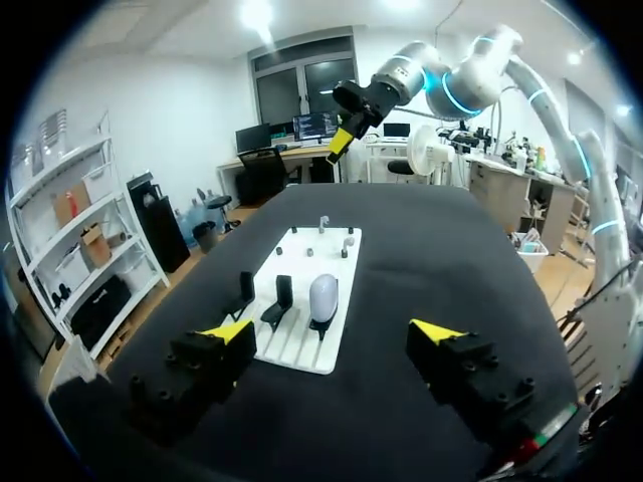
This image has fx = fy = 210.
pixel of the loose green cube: Not visible
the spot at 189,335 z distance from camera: 3 in
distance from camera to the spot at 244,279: 11 in
